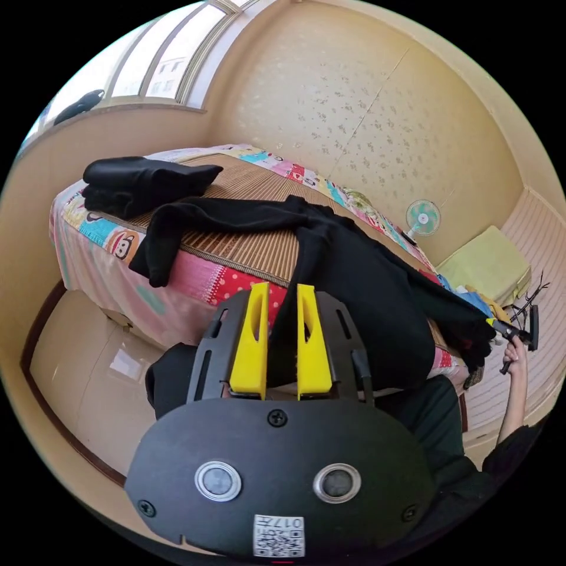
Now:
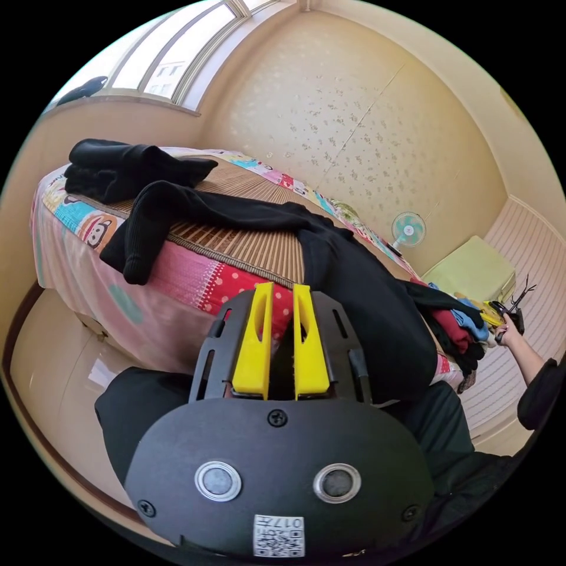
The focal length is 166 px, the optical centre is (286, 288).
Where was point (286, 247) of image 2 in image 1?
[283, 246]
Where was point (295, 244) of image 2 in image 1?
[292, 242]
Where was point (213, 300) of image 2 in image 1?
[218, 296]
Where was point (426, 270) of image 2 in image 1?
[442, 259]
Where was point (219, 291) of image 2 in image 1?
[222, 289]
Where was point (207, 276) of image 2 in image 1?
[213, 278]
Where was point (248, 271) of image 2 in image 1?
[245, 272]
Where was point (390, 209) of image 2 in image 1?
[404, 197]
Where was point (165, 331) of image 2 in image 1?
[183, 320]
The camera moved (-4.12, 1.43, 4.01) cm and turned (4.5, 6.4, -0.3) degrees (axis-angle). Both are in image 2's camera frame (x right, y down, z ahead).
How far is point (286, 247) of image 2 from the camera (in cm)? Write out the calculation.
Match in image 1: (283, 246)
Lens distortion: small
Corrected for the turn = (283, 246) rotated by (-4.5, -6.4, 0.3) degrees = (265, 259)
Shift in x = 265 − 286 = -21 px
Pixels from centre = 265 − 286 = -21 px
Depth = (focal length × move right − pixels from centre × move ahead) ÷ shift = (166 × (-4.12) − (-21) × 4.01) ÷ (-21) = (-683.92 − (-84.21)) ÷ (-21) = -599.71 ÷ (-21) = 28.6 cm
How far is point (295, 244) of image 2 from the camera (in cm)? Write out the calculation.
Match in image 1: (292, 242)
Lens distortion: small
Corrected for the turn = (292, 242) rotated by (-4.5, -6.4, 0.3) degrees = (274, 256)
Shift in x = 274 − 295 = -21 px
Pixels from centre = 274 − 286 = -12 px
Depth = (focal length × move right − pixels from centre × move ahead) ÷ shift = (166 × (-4.12) − (-12) × 4.01) ÷ (-21) = (-683.92 − (-48.12)) ÷ (-21) = -635.8 ÷ (-21) = 30.3 cm
